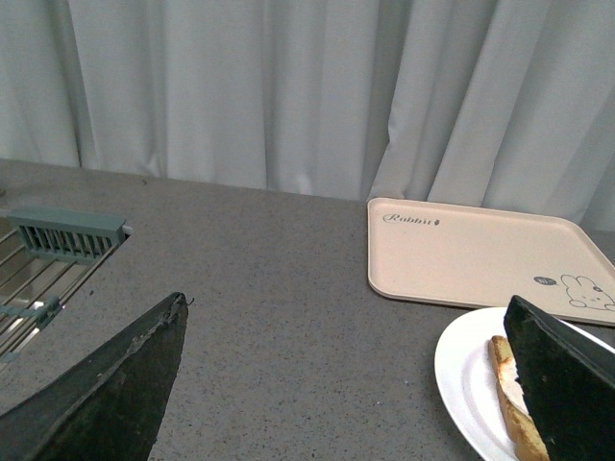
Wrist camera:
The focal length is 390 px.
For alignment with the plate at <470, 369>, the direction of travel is right.
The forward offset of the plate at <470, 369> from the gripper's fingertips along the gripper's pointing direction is 20 cm.
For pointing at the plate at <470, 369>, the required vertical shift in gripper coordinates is down.
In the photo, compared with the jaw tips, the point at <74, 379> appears lower.
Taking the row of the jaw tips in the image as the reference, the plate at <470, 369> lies below it.
